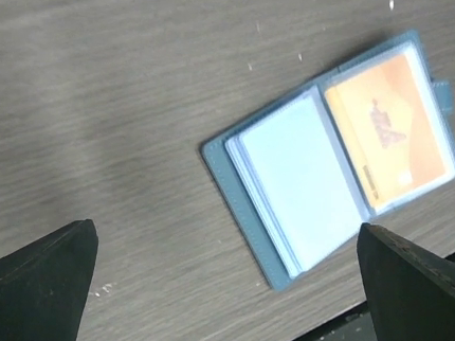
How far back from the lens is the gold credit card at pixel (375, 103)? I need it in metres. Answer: The gold credit card at pixel (375, 103) sits about 0.279 metres away.
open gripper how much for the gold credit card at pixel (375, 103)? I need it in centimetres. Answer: Somewhere near 5.5 centimetres.
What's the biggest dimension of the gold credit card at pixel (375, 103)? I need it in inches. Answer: Roughly 3.2 inches.
